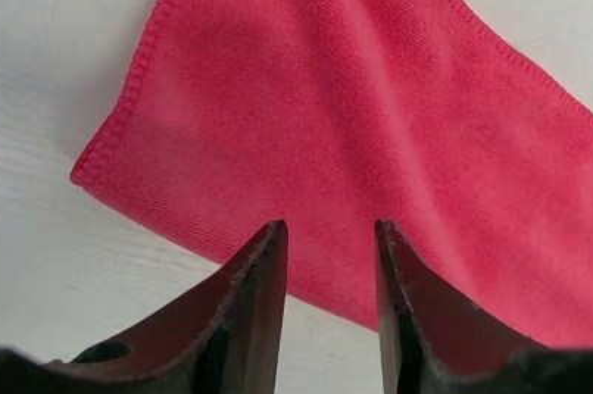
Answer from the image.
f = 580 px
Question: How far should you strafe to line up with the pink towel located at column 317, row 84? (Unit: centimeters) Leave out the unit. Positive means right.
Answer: -0.9

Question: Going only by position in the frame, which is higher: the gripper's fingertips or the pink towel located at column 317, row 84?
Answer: the pink towel located at column 317, row 84

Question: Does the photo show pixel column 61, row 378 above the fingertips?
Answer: no

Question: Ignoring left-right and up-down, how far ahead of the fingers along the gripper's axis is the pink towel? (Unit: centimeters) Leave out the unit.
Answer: 7.9

